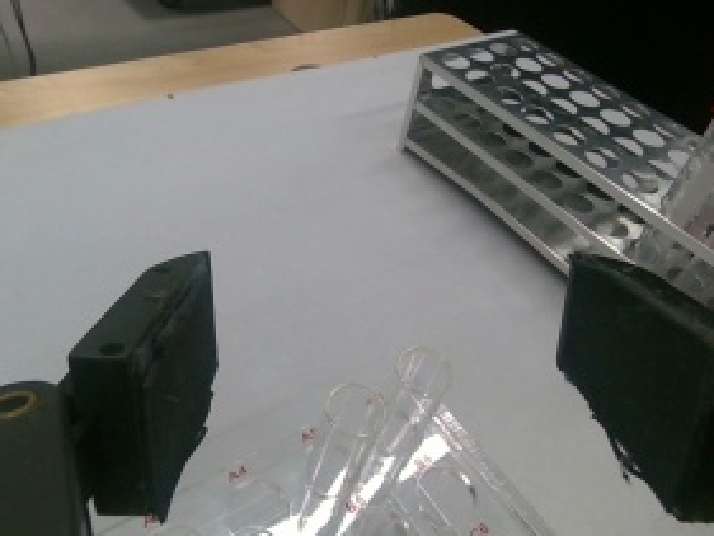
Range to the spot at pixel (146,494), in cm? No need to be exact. 7 centimeters.
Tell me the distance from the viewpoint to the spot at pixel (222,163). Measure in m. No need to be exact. 0.37 meters.
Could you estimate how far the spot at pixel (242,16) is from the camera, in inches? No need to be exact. 87 inches.
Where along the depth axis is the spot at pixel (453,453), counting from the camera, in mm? 245 millimeters.
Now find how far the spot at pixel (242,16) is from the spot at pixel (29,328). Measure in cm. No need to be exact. 223 centimeters.
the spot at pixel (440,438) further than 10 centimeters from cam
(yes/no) Yes.
